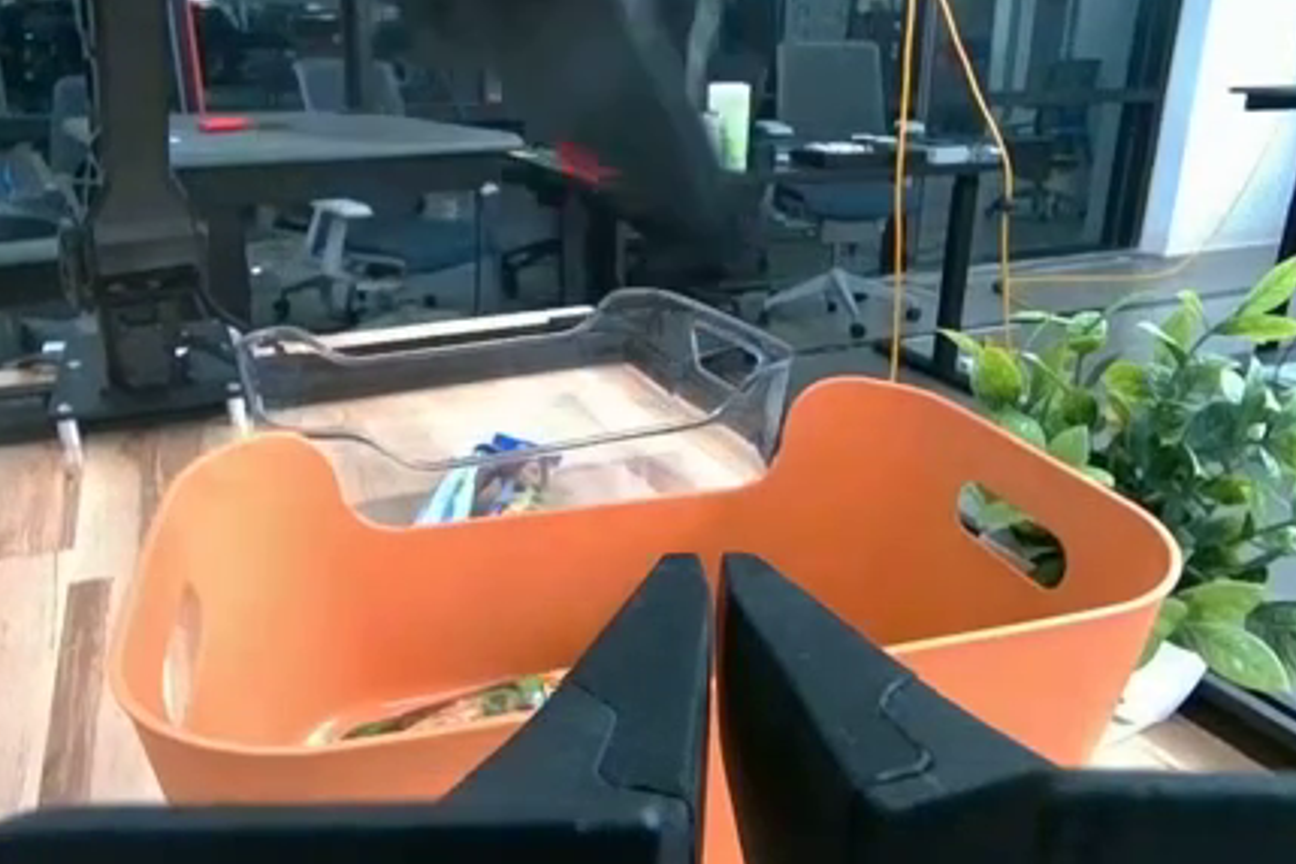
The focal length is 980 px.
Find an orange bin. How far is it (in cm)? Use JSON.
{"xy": [312, 614], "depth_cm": 36.2}
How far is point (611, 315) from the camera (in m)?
0.86
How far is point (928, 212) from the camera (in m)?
3.58
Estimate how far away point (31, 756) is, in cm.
36.4
